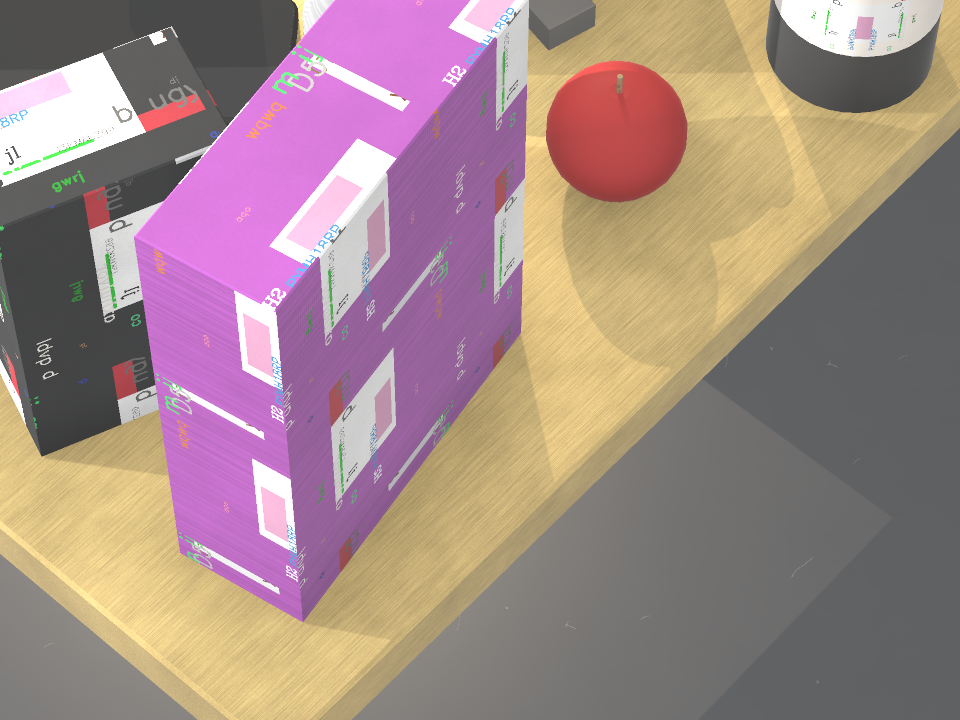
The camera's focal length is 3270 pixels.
Input: Does the camera see point (851, 74) from a shorter distance than the box at pixel (337, 284)?
Output: no
Input: What's the range from the camera to point (270, 301)? Use feet.
Output: 3.7 feet
Input: how far apart point (270, 301) and point (83, 376)
Use feet.
Output: 0.7 feet
Input: Find the distance between point (313, 286) and the camera. Use feet.
Output: 3.8 feet
Input: What's the depth of point (83, 376) in this frame? Use feet.
Output: 4.4 feet
Input: distance camera point (70, 191)
Use feet.
Output: 4.1 feet
